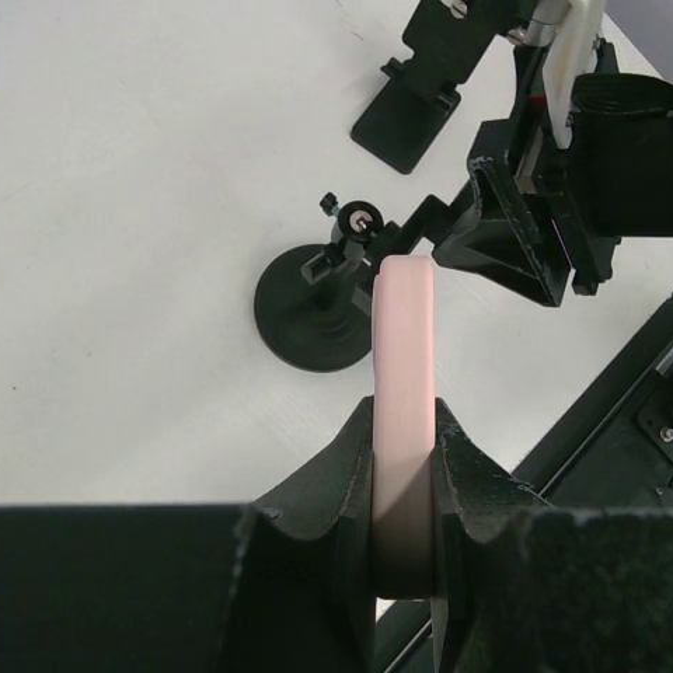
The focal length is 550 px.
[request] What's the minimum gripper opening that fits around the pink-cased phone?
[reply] 1.2 centimetres
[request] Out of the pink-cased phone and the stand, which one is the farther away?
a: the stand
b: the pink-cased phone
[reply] a: the stand
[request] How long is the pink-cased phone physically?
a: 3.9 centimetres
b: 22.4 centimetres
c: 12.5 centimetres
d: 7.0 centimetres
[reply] d: 7.0 centimetres
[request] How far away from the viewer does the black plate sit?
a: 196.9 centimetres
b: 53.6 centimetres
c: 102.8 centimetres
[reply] b: 53.6 centimetres
